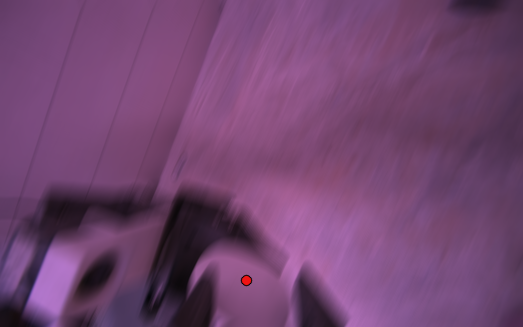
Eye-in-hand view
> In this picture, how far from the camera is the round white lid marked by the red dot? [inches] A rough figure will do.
Around 4 inches
